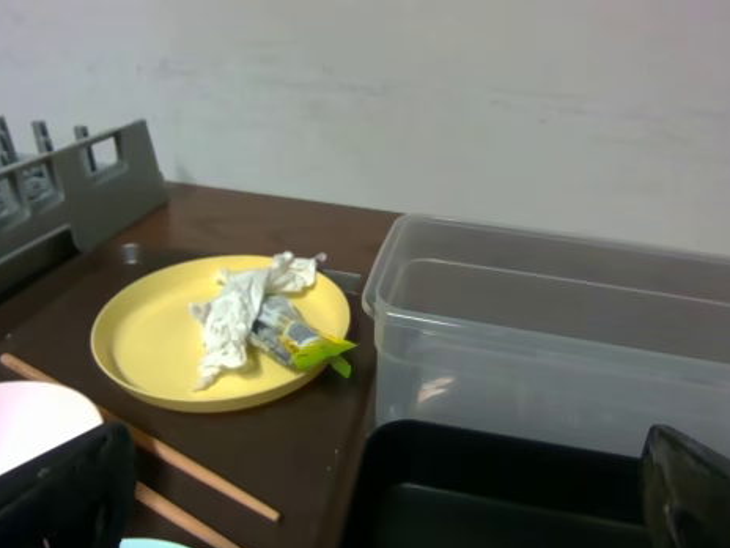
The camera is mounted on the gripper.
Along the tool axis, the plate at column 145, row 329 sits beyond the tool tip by 10.4 inches.
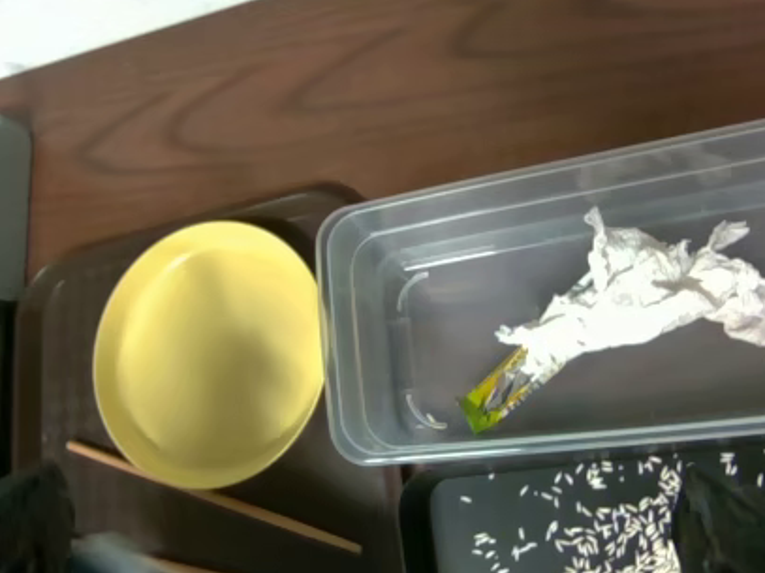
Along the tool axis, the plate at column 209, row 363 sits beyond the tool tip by 12.1 inches.
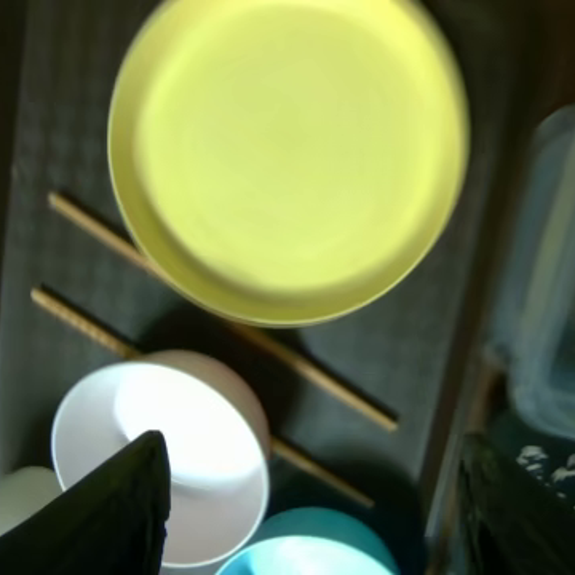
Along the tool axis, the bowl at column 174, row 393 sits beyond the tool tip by 7.3 inches.
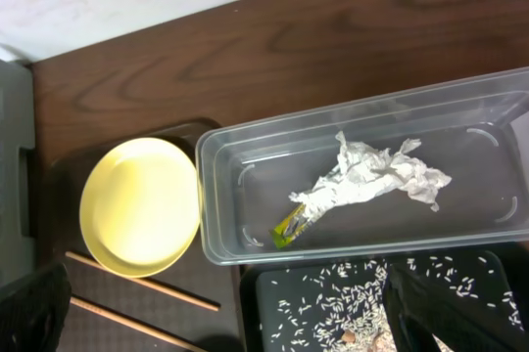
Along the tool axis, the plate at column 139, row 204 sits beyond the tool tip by 12.3 inches.
